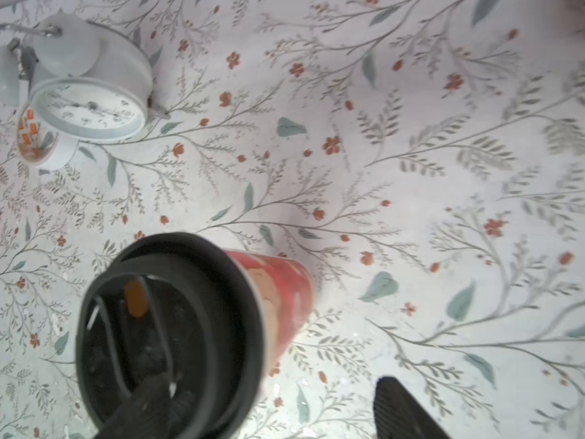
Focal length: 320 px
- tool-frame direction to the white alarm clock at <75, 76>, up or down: up
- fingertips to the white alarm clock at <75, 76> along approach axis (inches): 8.7
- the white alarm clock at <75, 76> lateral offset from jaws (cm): left 16.7
